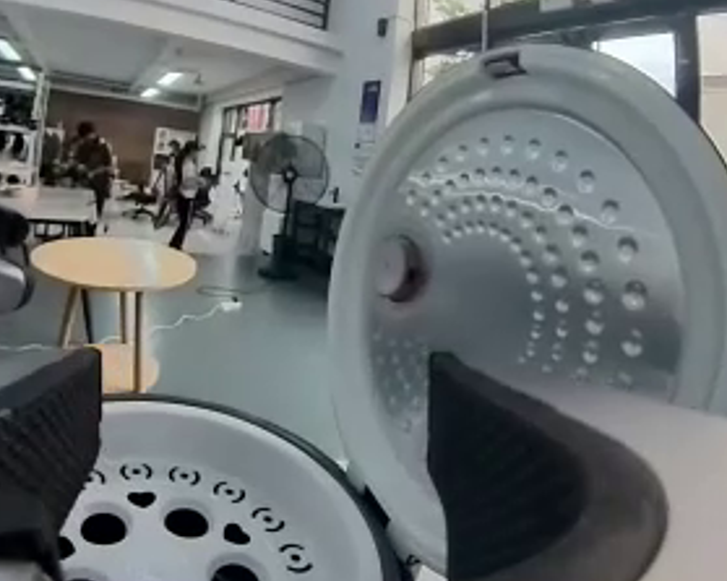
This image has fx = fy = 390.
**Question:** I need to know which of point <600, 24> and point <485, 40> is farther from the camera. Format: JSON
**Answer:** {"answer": "point <485, 40>"}

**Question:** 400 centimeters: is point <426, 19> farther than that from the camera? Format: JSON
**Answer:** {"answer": true}

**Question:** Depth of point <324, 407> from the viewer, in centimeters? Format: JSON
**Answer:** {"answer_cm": 360}

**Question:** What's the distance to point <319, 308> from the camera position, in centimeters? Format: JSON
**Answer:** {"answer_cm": 615}

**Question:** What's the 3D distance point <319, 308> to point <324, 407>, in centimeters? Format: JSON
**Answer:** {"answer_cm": 268}

